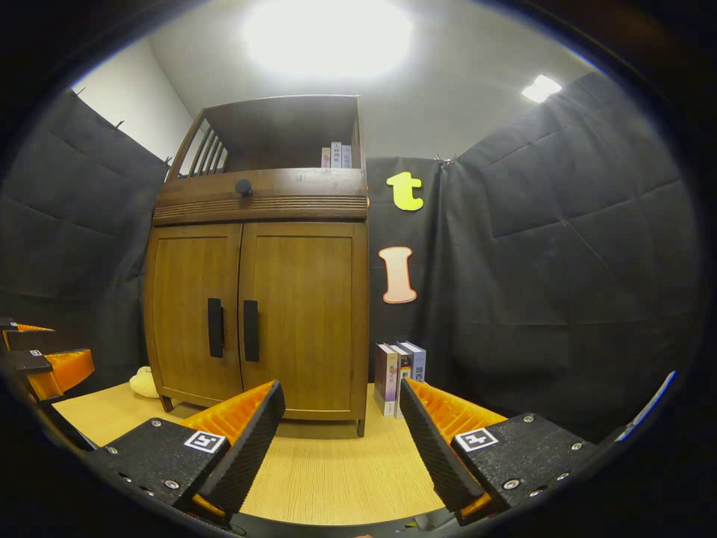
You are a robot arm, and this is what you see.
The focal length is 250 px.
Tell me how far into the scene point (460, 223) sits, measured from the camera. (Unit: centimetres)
~105.8 centimetres.
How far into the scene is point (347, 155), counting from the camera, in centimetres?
~79.4 centimetres.
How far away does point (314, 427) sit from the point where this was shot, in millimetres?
~514 millimetres.
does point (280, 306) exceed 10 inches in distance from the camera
Yes.
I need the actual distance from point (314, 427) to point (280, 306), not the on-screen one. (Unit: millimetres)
~410 millimetres.
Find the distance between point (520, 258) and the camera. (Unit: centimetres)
~71.2 centimetres.
